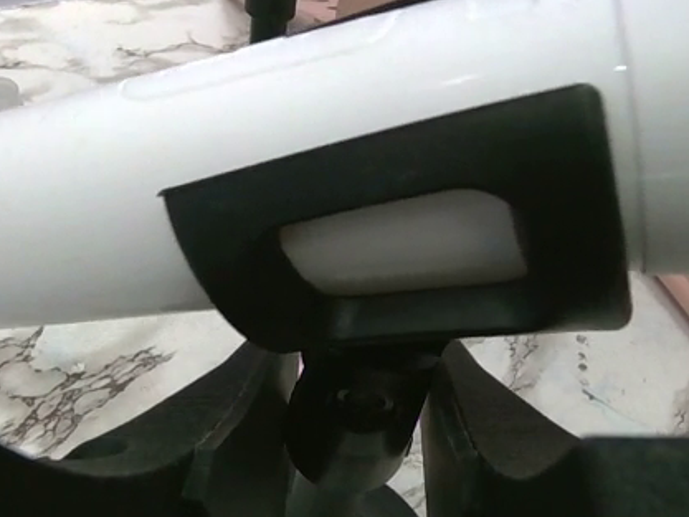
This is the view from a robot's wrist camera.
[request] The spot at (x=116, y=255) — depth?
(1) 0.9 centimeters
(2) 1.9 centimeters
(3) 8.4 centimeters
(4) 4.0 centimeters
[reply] 3
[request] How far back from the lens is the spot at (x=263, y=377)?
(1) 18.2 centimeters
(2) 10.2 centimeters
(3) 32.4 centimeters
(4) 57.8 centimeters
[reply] 2
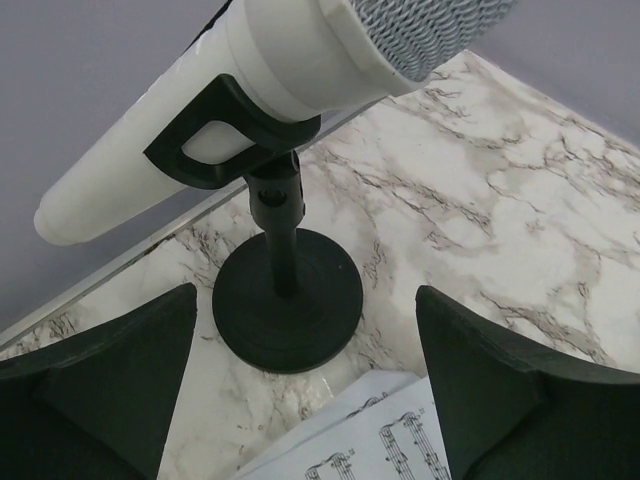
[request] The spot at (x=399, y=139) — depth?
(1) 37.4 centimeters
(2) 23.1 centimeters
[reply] 1
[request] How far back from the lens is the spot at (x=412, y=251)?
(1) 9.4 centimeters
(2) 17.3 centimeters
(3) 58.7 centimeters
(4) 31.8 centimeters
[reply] 4
